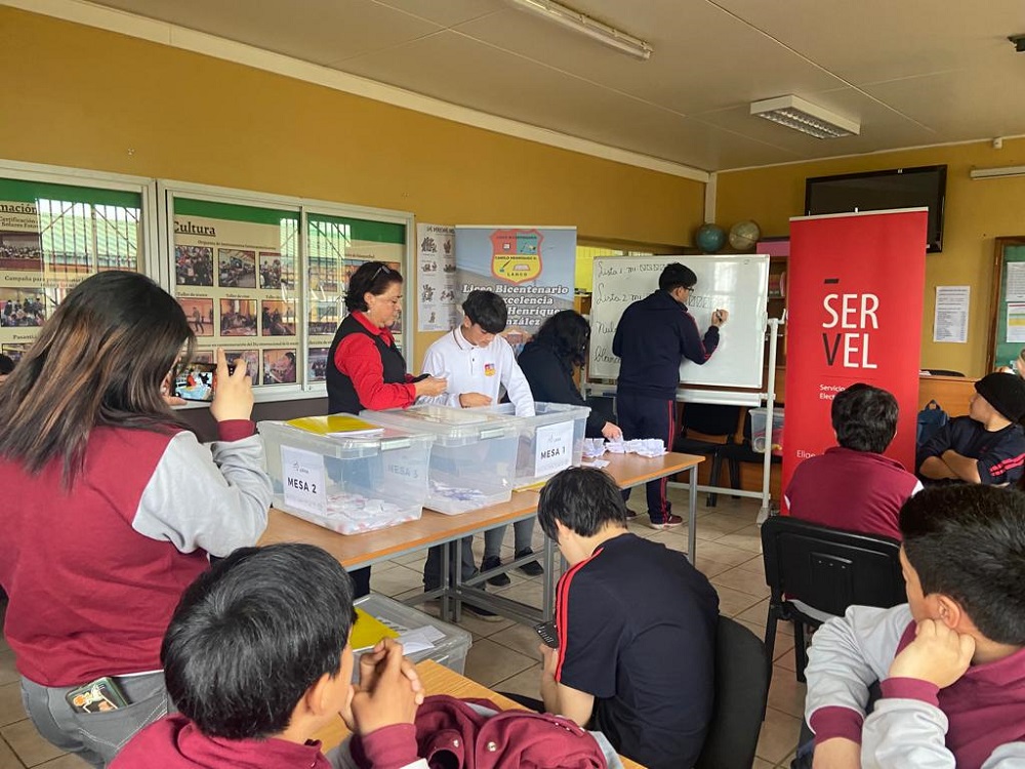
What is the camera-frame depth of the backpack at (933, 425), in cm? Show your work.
Edges: (916, 443), (947, 413)
Real size across the view ≈ 24.1 cm
Size in pixels = √((947 − 916)² + (443 − 413)²) = 43 px
Focal length ≈ 730 px
Distance = focal length × real size ÷ size in pixels = 730 × 24.1 ÷ 43 = 409.1 cm
